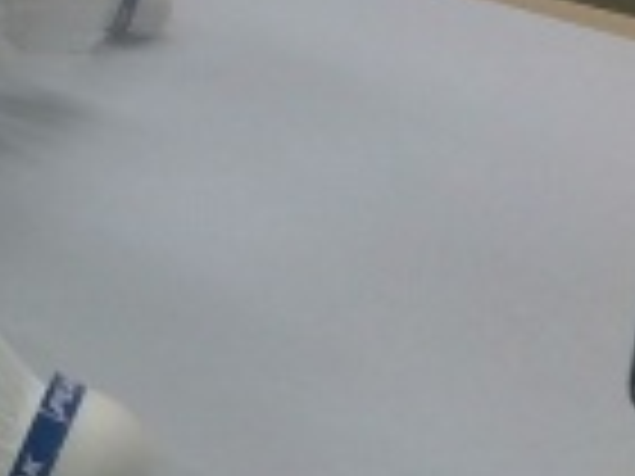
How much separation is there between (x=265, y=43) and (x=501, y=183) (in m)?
0.119

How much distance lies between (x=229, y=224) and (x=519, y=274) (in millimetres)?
76

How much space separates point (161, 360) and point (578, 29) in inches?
11.70

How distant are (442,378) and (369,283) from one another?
37 mm

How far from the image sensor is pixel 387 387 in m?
0.229

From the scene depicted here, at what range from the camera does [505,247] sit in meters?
0.288

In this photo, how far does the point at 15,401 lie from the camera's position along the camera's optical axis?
0.165m

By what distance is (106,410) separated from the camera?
17.1 cm

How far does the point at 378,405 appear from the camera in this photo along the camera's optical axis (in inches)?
8.75

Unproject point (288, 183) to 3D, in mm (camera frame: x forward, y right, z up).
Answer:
(299, -10, 16)

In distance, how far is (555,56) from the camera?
421 millimetres

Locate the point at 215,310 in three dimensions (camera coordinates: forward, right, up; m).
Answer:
(0.240, -0.025, -0.017)

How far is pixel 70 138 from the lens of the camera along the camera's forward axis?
0.301 meters

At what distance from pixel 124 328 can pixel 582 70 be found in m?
0.250

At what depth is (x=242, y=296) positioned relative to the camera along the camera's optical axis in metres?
0.247

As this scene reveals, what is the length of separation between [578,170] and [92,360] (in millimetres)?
183

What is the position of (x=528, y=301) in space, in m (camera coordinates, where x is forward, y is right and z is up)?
(0.267, 0.050, -0.015)

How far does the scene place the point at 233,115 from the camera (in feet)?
1.092

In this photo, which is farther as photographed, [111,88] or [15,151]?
[111,88]
